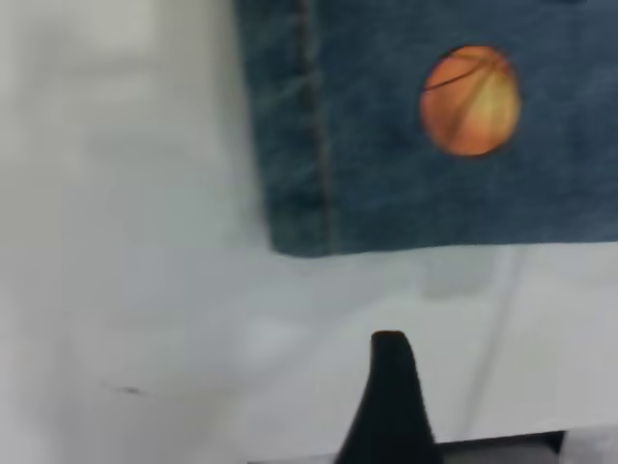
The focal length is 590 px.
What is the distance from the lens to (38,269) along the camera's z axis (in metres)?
0.20

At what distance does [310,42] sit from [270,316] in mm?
97

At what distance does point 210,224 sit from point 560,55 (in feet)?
0.41

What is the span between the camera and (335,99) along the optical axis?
18.9 centimetres

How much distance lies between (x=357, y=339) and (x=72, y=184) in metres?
0.11

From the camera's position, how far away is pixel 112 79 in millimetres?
179

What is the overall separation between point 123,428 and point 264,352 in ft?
0.21

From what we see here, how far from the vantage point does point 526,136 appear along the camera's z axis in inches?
7.84

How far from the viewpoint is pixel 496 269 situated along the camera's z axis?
218mm

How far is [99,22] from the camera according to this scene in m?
0.17

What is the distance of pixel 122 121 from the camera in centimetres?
18.5

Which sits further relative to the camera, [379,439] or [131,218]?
[131,218]

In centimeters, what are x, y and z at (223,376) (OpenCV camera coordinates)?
(-3.5, 5.3, 22.6)

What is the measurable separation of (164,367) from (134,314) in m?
0.03

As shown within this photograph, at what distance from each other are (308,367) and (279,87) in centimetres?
10.6

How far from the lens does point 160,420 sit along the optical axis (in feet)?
0.76

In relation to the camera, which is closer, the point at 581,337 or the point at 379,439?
the point at 379,439

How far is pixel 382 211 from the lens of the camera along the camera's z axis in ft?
0.67

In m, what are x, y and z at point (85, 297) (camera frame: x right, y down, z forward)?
(-0.080, 0.020, 0.208)

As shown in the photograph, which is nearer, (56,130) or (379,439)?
(379,439)

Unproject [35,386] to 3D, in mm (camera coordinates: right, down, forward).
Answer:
(-103, 54, 220)
